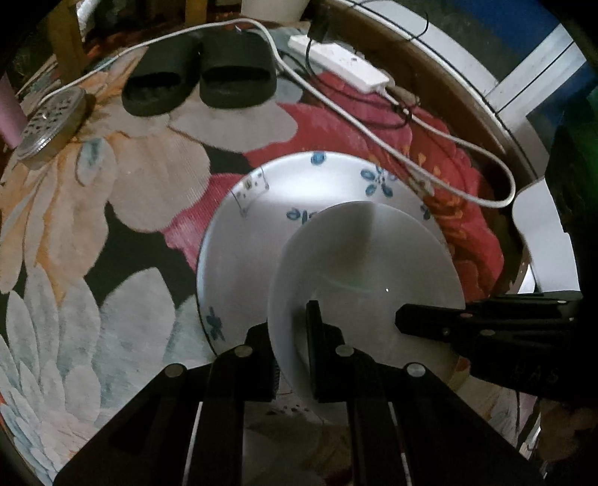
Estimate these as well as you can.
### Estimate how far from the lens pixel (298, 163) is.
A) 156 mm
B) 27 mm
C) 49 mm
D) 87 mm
A

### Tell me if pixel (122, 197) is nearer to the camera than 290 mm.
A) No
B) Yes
B

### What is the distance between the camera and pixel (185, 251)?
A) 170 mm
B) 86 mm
A

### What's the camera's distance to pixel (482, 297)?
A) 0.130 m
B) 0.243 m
B

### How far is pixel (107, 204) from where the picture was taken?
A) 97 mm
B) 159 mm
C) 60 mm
B

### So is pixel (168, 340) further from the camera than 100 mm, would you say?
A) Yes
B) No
A

